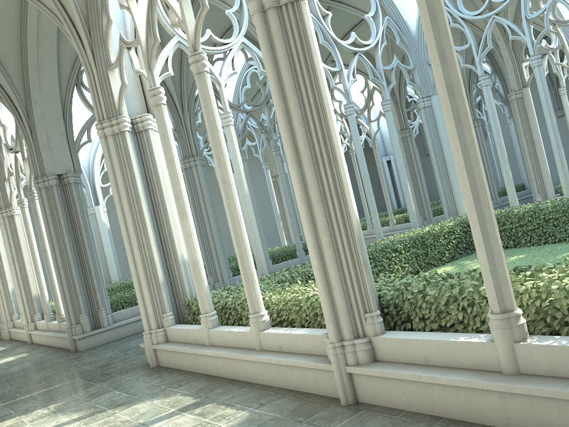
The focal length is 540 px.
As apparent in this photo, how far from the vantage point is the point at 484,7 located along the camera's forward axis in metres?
12.4

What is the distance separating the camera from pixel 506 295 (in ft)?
13.0

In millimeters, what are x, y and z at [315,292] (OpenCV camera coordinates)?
(363, 924, 6372)

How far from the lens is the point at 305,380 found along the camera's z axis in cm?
574

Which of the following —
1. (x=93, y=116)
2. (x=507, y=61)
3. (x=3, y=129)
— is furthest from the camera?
(x=507, y=61)

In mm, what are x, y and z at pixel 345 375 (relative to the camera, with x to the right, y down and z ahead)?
(575, 1528, 5121)

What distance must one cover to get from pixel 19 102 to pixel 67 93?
1084 mm

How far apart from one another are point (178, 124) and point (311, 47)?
33.9 feet

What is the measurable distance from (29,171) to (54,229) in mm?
2500

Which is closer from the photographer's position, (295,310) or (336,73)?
(295,310)

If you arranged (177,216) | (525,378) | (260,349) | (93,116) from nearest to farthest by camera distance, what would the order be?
(525,378)
(260,349)
(177,216)
(93,116)

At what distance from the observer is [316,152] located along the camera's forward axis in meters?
5.17

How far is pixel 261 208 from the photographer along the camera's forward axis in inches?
1246

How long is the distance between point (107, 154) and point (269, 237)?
23.0 m

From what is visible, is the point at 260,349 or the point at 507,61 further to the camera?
the point at 507,61

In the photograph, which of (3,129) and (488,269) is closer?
(488,269)

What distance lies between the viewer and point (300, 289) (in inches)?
272

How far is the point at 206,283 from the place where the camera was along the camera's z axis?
7730 millimetres

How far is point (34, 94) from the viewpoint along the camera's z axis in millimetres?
12304

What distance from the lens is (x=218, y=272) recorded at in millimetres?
14782

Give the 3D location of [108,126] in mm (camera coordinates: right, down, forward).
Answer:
(-2860, -1407, 8817)

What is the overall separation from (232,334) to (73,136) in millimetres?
8339

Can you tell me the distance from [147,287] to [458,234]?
721 cm
